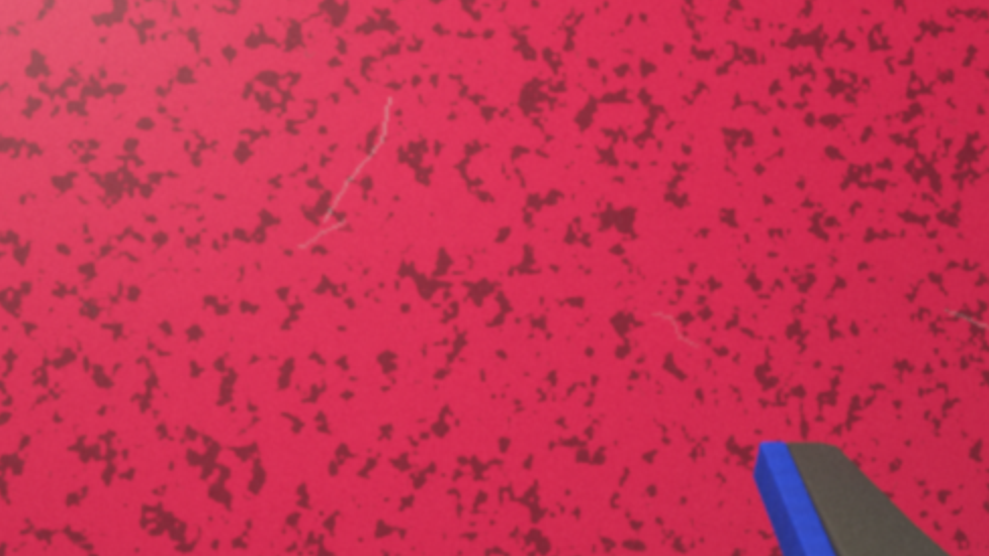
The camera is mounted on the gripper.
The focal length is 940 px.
Question: The spot at column 718, row 136 within 3 inches of the fingers' ends?
Answer: no

Question: Estimate the camera's range to the spot at column 176, row 494. I need it in inches. Leave out the unit.
Answer: 6.7

Question: Lateral shift needed to align the end effector with the spot at column 176, row 494? I need it in inches. Leave out the unit. Count right as positive.
Answer: -1.2

